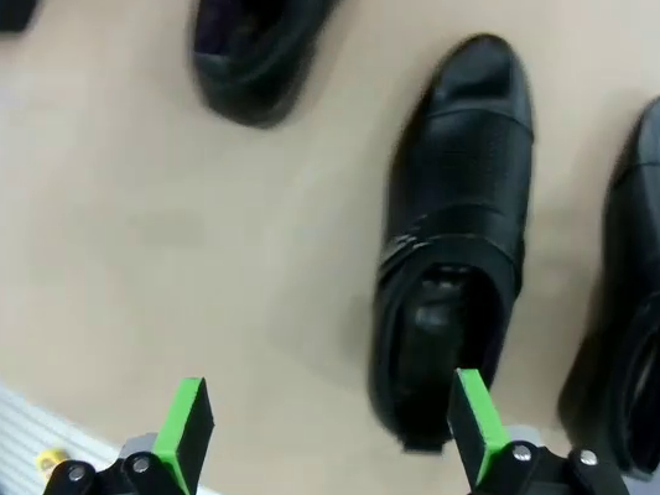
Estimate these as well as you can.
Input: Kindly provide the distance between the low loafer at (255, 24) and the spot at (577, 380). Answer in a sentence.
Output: The low loafer at (255, 24) and the spot at (577, 380) are 33.0 cm apart.
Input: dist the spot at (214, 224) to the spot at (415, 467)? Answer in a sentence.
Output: Going straight from the spot at (214, 224) to the spot at (415, 467) covers 24.6 cm.
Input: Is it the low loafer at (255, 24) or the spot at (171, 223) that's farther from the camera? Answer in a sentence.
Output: Given the low loafer at (255, 24) and the spot at (171, 223), the farther one from the lens is the spot at (171, 223).
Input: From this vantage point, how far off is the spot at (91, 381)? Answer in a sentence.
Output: The camera depth at the spot at (91, 381) is 35.3 cm.
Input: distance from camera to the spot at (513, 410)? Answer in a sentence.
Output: The image puts the spot at (513, 410) at a depth of 30.9 cm.
